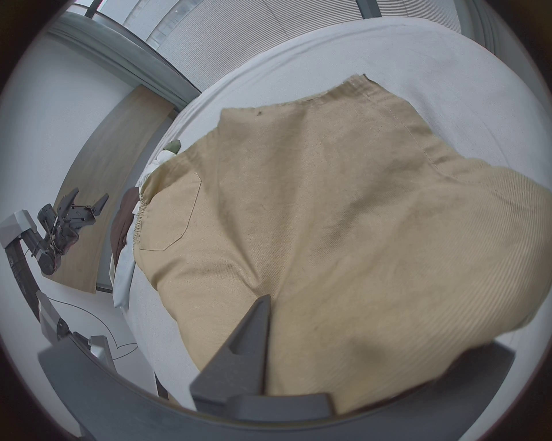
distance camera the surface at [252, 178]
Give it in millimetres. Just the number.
117

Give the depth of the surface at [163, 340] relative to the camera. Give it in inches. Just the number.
6.1

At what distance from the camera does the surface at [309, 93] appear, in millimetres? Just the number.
161

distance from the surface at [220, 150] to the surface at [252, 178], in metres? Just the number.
0.067

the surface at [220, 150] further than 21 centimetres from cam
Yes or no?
no

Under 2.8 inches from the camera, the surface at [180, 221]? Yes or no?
no

